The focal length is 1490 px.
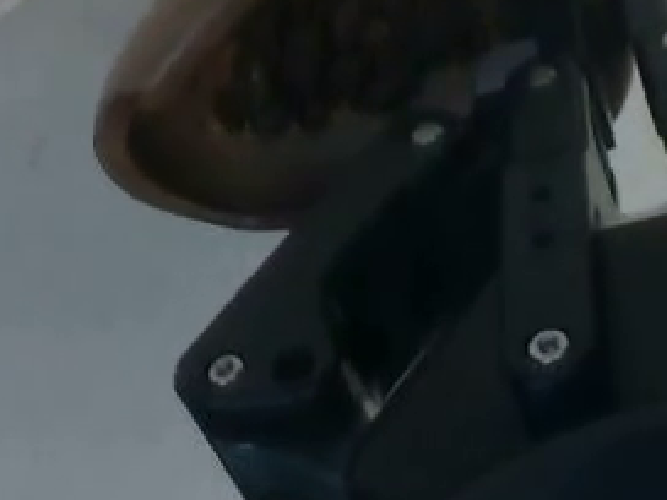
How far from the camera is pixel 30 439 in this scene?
1.827ft

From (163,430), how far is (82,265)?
0.281 ft

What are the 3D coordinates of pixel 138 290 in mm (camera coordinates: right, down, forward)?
(-65, 14, 506)

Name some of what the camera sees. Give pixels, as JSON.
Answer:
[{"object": "cup", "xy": [334, 3]}]

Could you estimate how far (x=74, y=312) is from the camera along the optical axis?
0.513 metres

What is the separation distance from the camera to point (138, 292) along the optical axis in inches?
19.97

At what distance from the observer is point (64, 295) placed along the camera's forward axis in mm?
507

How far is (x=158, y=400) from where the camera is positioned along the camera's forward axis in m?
0.544

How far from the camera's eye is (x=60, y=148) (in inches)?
18.28

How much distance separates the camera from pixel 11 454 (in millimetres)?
562

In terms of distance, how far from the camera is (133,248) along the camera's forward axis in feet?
1.619

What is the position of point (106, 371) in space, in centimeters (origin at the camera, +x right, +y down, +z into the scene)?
(-8.0, 4.3, 53.3)
